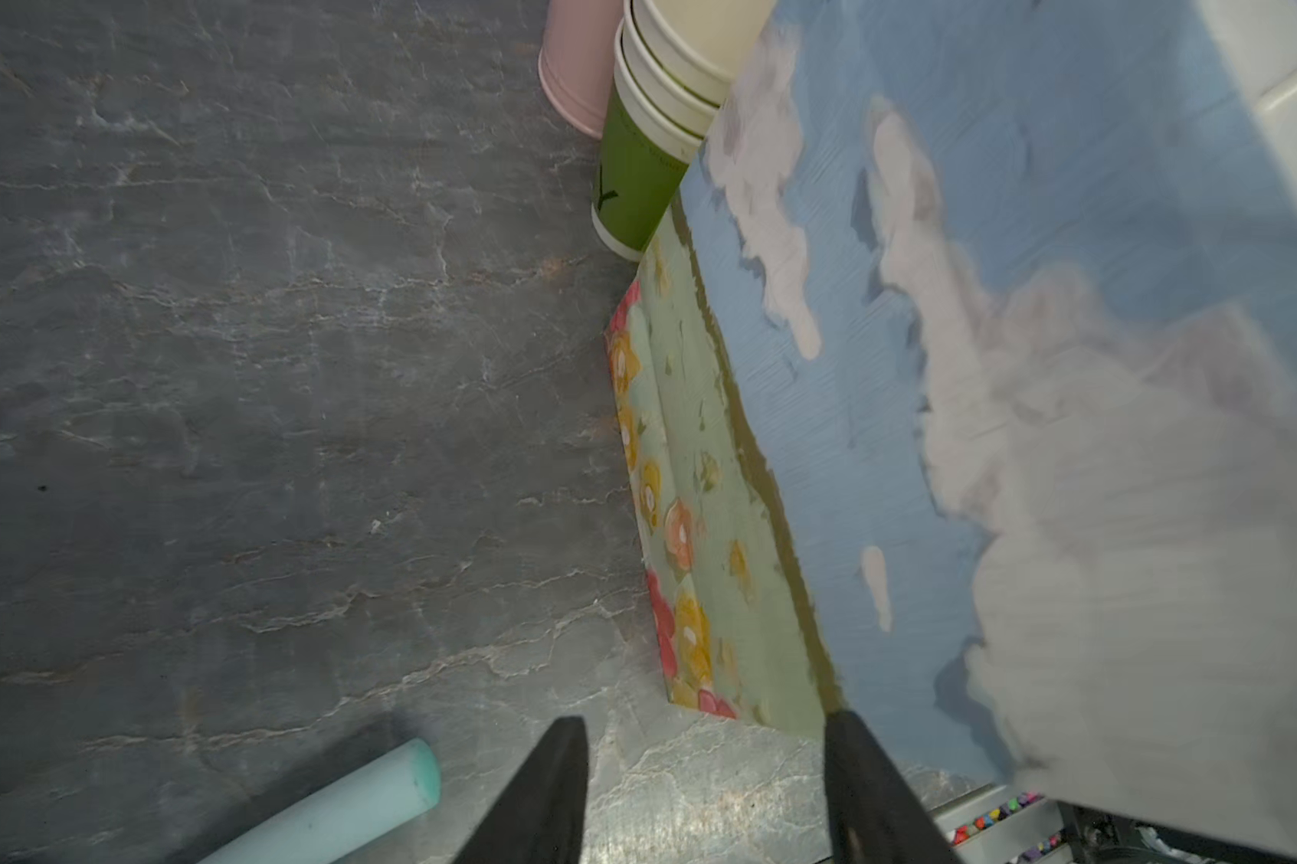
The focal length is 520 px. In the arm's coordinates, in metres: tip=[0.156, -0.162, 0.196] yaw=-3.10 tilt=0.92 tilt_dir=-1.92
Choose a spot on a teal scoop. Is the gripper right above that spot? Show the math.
Teal scoop: at (294, 828)
Spot straight below the gripper: (521, 697)
Gap right in the picture ~ -0.080 m
Gap up in the picture ~ -0.038 m
Picture right, in the arm's axes = (cos(yaw), sin(yaw)) = (cos(-3.10), sin(-3.10)) = (-0.999, -0.042)
Picture up, in the arm's axes = (-sin(yaw), cos(yaw)) = (0.042, -0.999)
Move = gap right * picture right + gap up * picture up = -0.080 * (-0.999, -0.042) + (-0.038) * (0.042, -0.999) = (0.078, 0.041) m
Goal = tip + move = (0.156, -0.162) + (0.078, 0.041) = (0.234, -0.121) m
Distance to move = sqrt(0.078**2 + 0.041**2) = 0.088 m
Lined up (within 0.02 m)? 0.088 >= 0.02, so no
